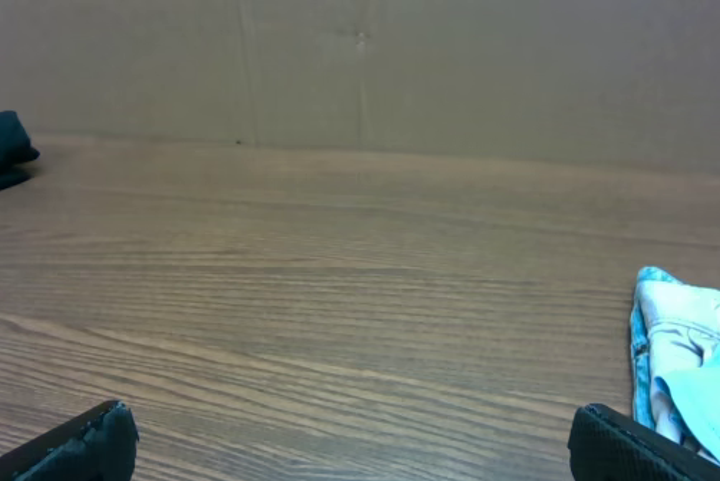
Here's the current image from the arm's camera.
L/R of the cloth near (689, 318) w.r.t. gripper = right
the cloth near (689, 318) range from camera = 30.0 cm
